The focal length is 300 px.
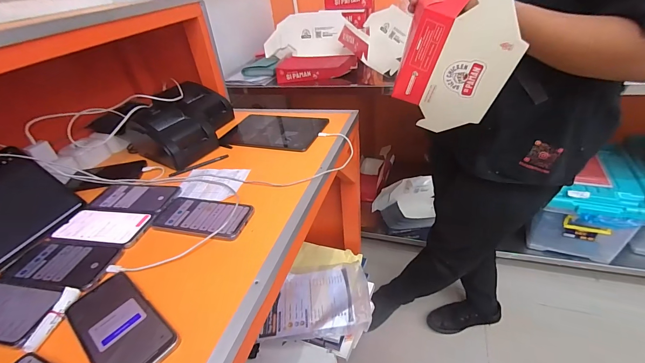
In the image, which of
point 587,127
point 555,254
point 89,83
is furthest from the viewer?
point 555,254

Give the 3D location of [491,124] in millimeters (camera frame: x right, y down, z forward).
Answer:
(372, -125, 679)

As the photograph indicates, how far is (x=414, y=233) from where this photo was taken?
4.843ft

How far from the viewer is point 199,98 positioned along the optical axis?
858mm

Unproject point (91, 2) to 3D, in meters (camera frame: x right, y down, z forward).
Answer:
(-0.633, -0.491, 0.834)

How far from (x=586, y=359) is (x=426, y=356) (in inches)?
21.82

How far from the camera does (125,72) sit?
0.937m

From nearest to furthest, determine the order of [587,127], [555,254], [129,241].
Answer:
[129,241]
[587,127]
[555,254]

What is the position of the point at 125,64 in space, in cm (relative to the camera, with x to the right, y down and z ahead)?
(-60.0, -35.6, 92.4)

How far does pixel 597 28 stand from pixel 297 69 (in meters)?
0.829

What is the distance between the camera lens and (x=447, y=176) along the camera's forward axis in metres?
0.883

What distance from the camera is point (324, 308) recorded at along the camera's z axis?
0.924 metres

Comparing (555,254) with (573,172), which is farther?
(555,254)

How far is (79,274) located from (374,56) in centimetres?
106.7

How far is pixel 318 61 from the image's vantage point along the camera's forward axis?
1098 mm

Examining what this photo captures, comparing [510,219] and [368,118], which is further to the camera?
[368,118]

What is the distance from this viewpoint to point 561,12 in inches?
21.65

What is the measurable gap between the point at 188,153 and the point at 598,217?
1307 mm

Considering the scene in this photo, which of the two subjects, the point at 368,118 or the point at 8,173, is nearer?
the point at 8,173

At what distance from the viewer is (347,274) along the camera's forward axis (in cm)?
100.8

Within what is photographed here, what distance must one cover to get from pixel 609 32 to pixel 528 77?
0.410 ft

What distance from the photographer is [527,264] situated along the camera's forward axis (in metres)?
1.301

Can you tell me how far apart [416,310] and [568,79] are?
0.974m
